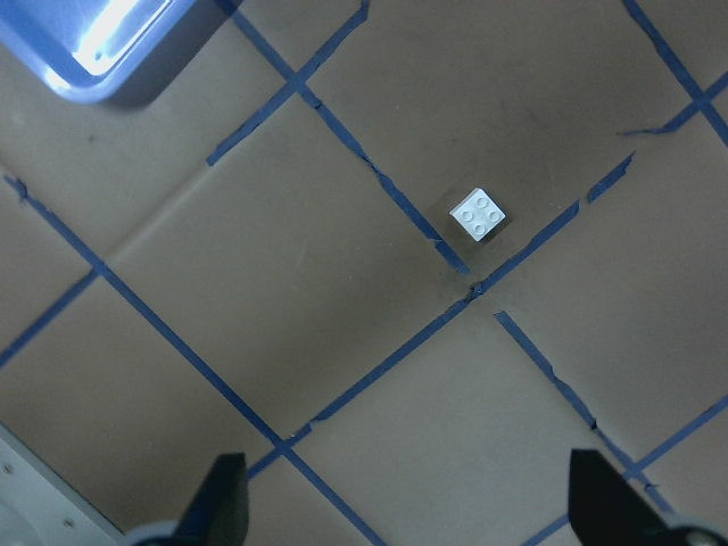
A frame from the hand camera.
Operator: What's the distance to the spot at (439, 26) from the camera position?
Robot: The depth is 0.424 metres.
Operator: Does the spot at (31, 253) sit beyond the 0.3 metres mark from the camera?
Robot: yes
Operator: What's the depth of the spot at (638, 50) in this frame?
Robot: Looks like 0.425 metres.
